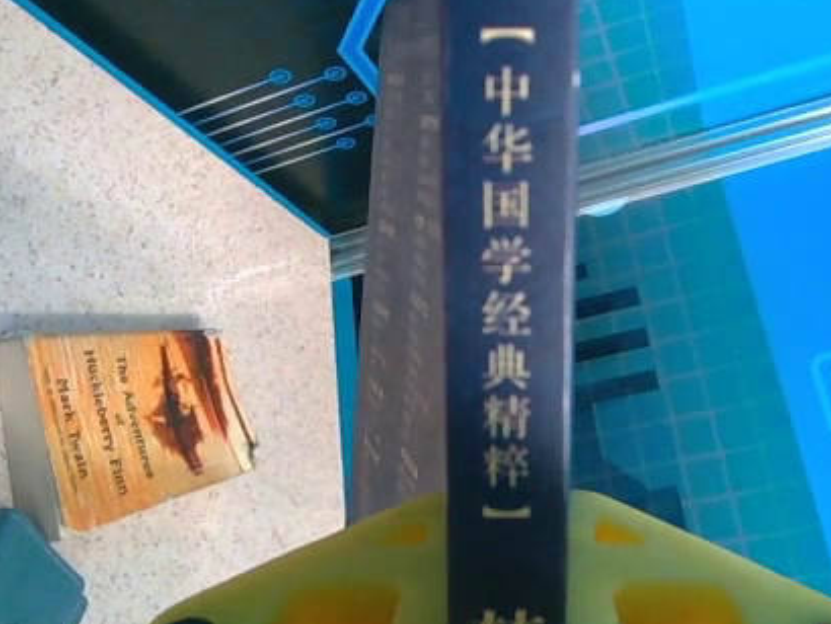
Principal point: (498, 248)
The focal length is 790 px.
**Question:** What are the coordinates, in centimetres, of the tan-orange book in a camera-centered frame with axes x right, y down, z forward?
**Answer:** [-21.4, 10.3, 46.5]

